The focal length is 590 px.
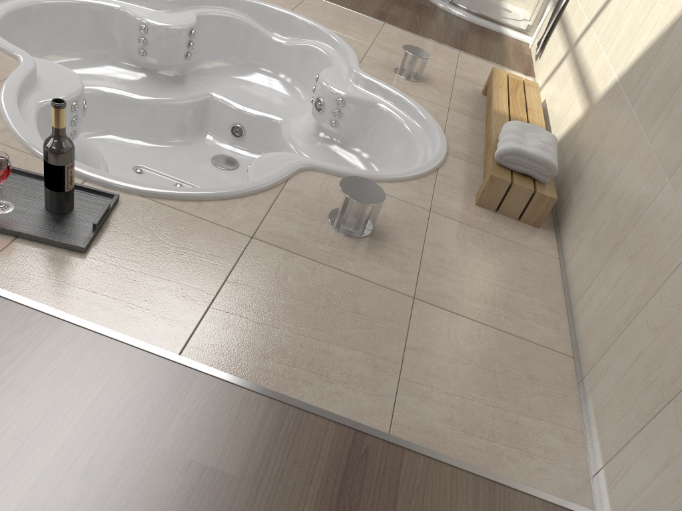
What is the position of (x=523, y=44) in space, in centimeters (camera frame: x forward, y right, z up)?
(428, 132, 153)

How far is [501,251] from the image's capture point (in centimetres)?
203

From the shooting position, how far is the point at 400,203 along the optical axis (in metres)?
2.08

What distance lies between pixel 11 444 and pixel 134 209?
75 centimetres

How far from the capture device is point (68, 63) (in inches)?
114

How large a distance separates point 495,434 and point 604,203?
94cm

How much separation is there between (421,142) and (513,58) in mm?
1692

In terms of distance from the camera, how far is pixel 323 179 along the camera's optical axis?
6.76 ft

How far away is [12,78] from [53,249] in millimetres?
849

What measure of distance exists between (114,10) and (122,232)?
5.84ft

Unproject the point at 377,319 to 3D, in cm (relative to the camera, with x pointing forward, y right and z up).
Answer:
(159, 10, -17)

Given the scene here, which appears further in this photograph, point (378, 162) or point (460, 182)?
point (378, 162)

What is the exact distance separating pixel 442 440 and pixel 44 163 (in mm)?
1166

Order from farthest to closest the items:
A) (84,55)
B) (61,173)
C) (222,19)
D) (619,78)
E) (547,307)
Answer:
(222,19) > (84,55) > (619,78) > (547,307) > (61,173)

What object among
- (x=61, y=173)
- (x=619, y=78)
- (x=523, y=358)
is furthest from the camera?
(x=619, y=78)

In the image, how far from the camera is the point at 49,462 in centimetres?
106

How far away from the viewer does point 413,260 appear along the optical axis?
1.84 m

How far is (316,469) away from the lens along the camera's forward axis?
1.20 m

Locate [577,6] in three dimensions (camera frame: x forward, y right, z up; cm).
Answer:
(333, 133, 141)

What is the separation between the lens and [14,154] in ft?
5.53

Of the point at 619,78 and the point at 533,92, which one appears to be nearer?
the point at 619,78

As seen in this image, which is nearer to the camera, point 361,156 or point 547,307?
point 547,307

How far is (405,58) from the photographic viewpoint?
301 centimetres
